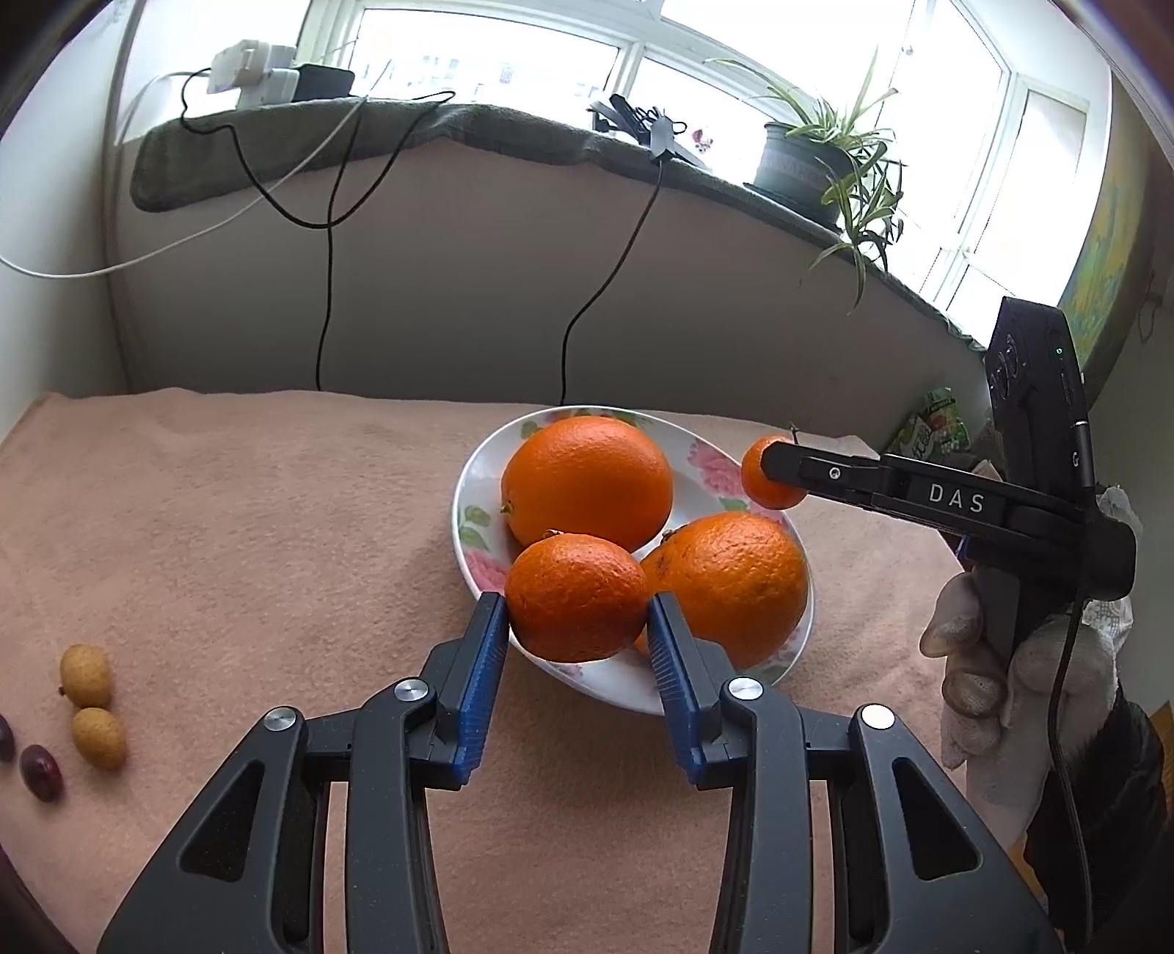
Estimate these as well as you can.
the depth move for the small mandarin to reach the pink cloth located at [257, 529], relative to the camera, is farther
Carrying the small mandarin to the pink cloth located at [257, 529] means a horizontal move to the left in the frame.
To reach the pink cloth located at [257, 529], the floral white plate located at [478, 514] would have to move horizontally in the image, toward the left.
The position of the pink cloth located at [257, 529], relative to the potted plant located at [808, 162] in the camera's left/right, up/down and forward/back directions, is 42.4 cm left, 40.6 cm down and 20.5 cm back.
